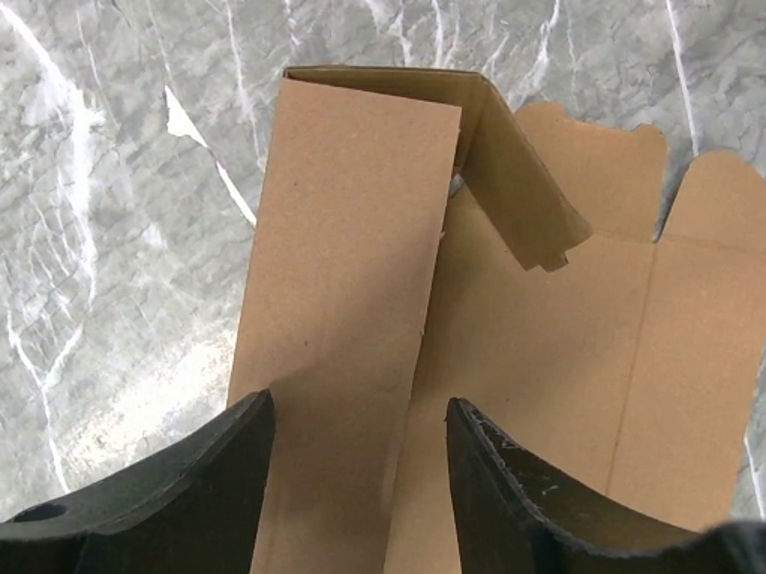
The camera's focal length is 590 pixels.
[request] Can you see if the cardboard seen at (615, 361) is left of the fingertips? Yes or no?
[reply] No.
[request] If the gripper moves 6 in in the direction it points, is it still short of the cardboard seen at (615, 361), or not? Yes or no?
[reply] No.
